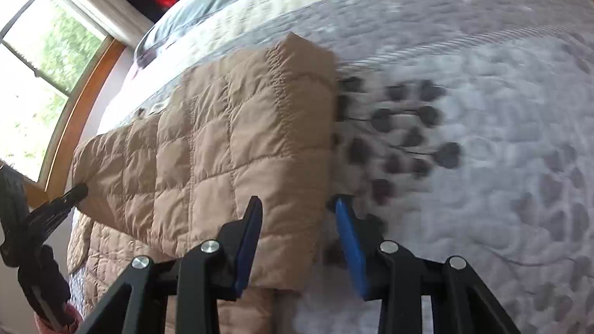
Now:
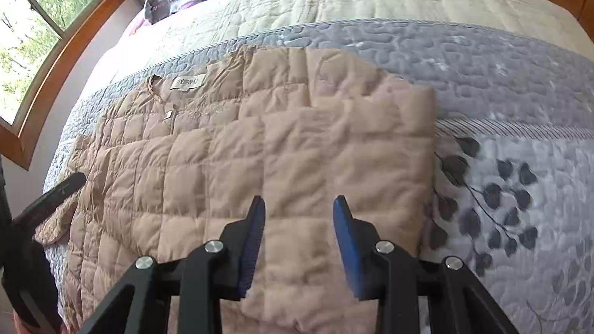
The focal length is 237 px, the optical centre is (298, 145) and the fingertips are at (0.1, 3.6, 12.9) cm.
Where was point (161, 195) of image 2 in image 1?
[153, 175]
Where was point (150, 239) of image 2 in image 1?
[144, 219]
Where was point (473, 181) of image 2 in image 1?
[356, 113]
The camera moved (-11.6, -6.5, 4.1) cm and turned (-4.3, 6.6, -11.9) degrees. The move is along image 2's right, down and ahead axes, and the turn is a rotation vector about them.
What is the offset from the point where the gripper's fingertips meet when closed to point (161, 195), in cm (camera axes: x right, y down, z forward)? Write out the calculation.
In image 1: (153, 175)
Lens distortion: too large to triangulate
Estimated depth ≈ 19.9 cm
Right of the camera ≈ -13.3 cm
Down from the camera ≈ 4.8 cm
Offset = (right, down, depth) − fingertips = (-13.3, 4.8, 19.9) − (0.1, 3.6, 12.9) = (-13.4, 1.2, 7.0) cm
Would the fingertips close on that exact spot? no
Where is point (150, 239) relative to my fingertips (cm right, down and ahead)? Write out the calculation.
In image 1: (144, 219)
Lens distortion: too large to triangulate
Estimated depth ≈ 18.6 cm
Right of the camera ≈ -14.6 cm
Down from the camera ≈ 9.3 cm
Offset = (right, down, depth) − fingertips = (-14.6, 9.3, 18.6) − (0.1, 3.6, 12.9) = (-14.7, 5.7, 5.7) cm
Would the fingertips close on that exact spot? no
